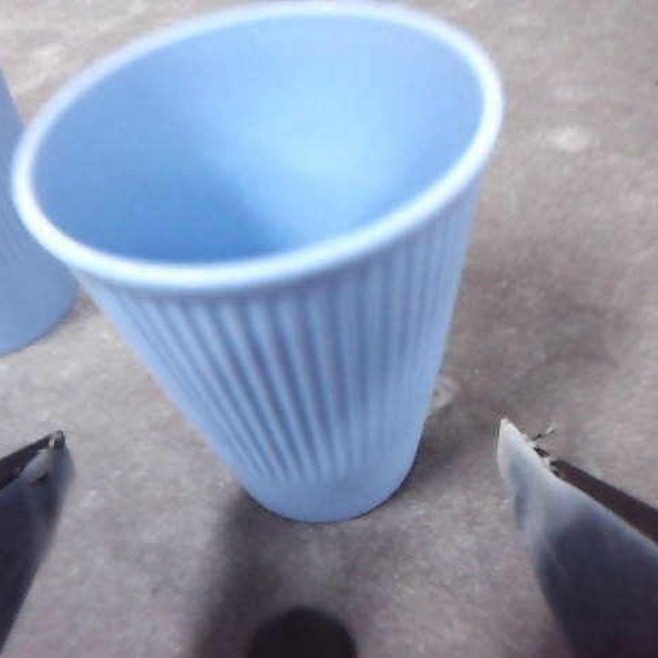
From the current fingertip position, the cup @ [251, 183] is reached by moving 1 centimetre left, 5 centimetres up and 4 centimetres forward.
